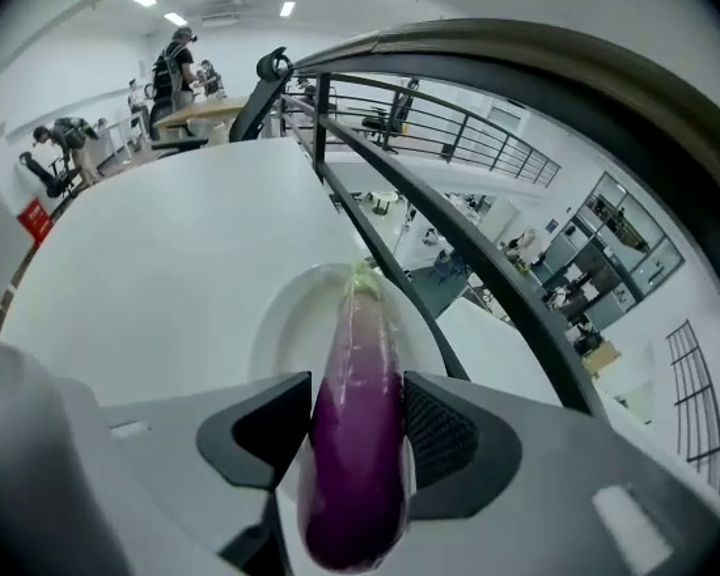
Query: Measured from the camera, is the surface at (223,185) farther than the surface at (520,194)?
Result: no
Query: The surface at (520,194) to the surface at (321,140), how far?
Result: 5734 mm
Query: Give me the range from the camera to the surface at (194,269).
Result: 171 mm
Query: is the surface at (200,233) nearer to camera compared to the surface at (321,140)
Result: yes
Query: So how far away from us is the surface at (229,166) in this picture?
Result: 299 mm
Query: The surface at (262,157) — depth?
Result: 330 mm
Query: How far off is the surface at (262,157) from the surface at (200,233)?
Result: 235 mm
